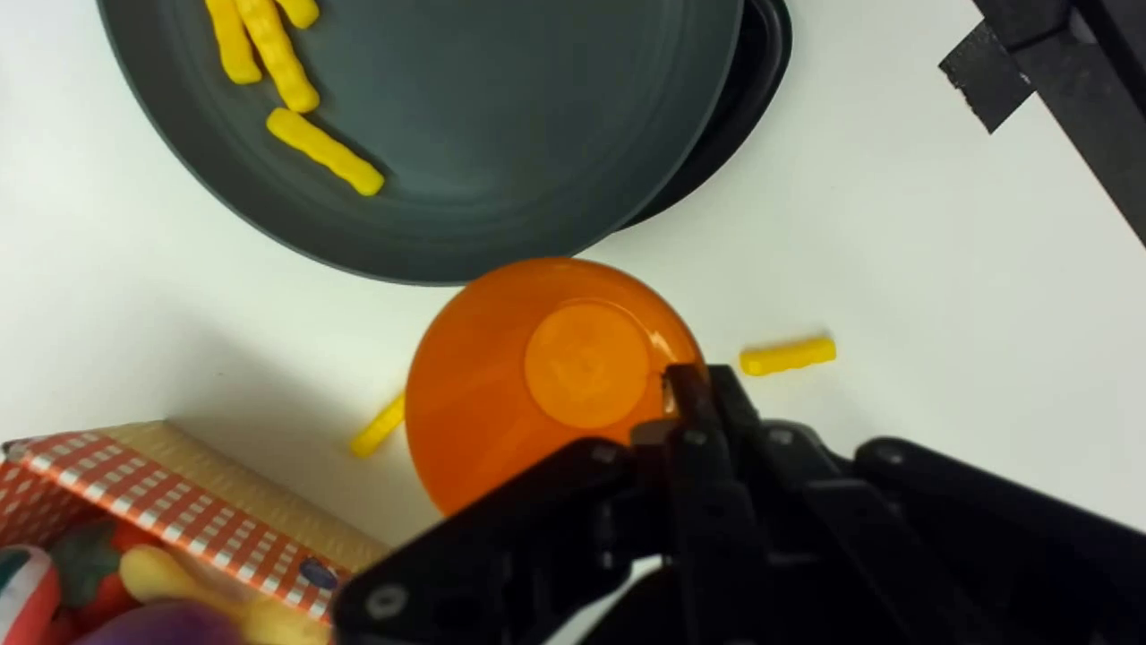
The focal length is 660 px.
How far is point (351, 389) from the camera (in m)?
0.346
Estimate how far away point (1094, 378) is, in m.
0.391
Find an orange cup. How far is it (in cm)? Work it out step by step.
Pixel: (547, 350)
Edge pixels: (407, 418), (673, 311)
Size in the image = √((673 - 407)² + (418 - 311)²) = 287 px
Physical size ≈ 7.4 cm
Depth = focal length · physical size / size in the image = 660 · 7.4 / 287 = 17.0 cm
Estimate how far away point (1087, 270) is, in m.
0.375
